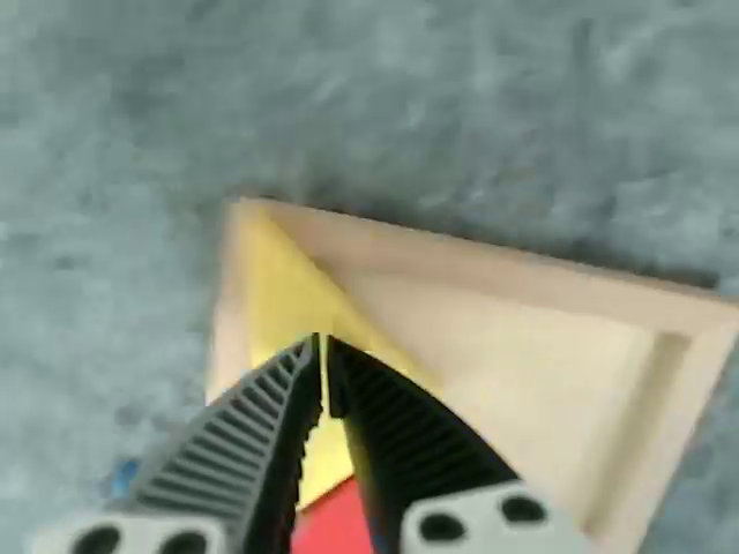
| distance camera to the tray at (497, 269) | 12.8 cm |
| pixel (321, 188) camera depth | 12.6 cm |
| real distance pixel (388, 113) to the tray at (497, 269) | 4.5 cm |
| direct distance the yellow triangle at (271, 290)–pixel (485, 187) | 5.8 cm |
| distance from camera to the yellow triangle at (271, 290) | 13.2 cm |
